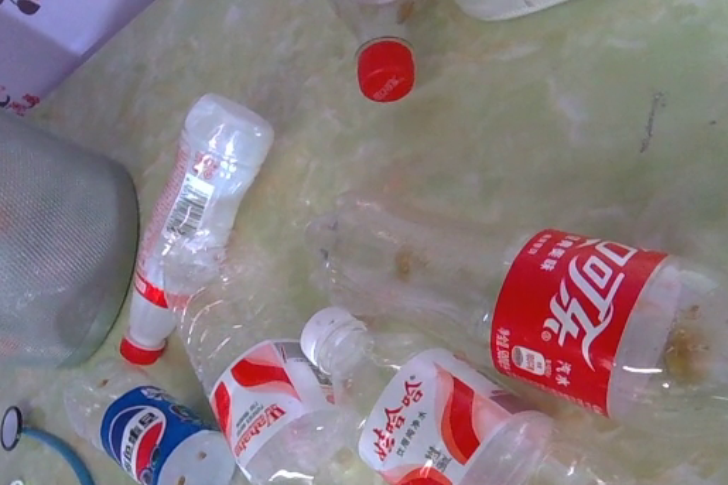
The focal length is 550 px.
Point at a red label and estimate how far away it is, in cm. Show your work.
Position in the image: (571, 290)
Edges: (541, 385), (596, 239)
Apparent size = sqrt((596 - 541)^2 + (385 - 239)^2) = 156 px
Physical size: about 5.6 cm
Depth = focal length * physical size / apparent size = 550 * 5.6 / 156 = 19.7 cm
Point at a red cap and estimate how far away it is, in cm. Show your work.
Position in the image: (386, 68)
Edges: (358, 69), (413, 69)
Apparent size = 413 - 358 = 55 px
Physical size: about 2.9 cm
Depth = focal length * physical size / apparent size = 550 * 2.9 / 55 = 29.0 cm
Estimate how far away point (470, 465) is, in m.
0.197
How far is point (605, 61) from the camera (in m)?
0.253
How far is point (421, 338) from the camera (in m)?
0.271
